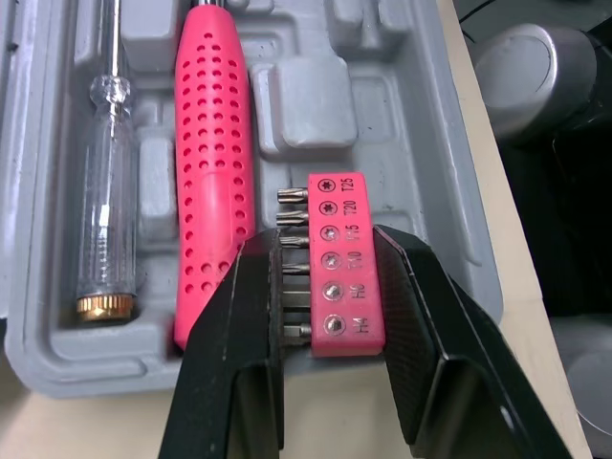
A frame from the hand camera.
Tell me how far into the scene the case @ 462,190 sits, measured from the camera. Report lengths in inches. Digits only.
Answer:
4.1
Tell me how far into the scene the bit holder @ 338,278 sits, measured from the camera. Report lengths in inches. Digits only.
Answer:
3.5
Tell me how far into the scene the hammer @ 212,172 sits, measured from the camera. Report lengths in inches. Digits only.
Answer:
3.9
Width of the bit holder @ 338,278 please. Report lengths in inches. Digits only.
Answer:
0.6
